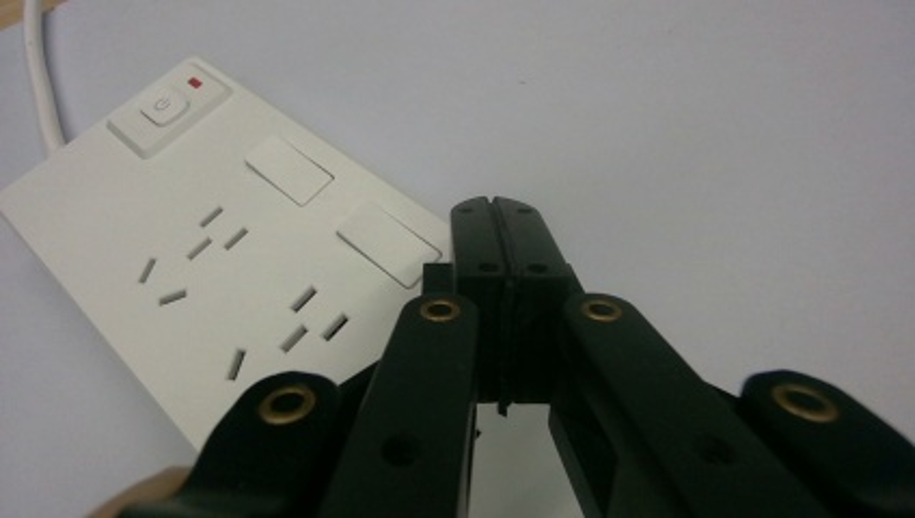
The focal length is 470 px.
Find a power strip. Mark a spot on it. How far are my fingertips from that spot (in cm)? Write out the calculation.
Where the fingertips would meet: pixel (499, 267), depth ≈ 11.2 cm
Power strip: pixel (229, 247), depth ≈ 13.7 cm
Ahead = object depth - fingertip depth = 13.7 - 11.2 = 2.5 cm
Right of the fingertips ≈ -7.7 cm
Down from the fingertips ≈ -0.6 cm
Distance = sqrt(ahead^2 + right^2 + down^2) = sqrt(2.5^2 + (-7.7)^2 + (-0.6)^2) = 8.1 cm
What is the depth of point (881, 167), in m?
0.15
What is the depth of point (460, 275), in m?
0.09
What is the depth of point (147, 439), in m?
0.14
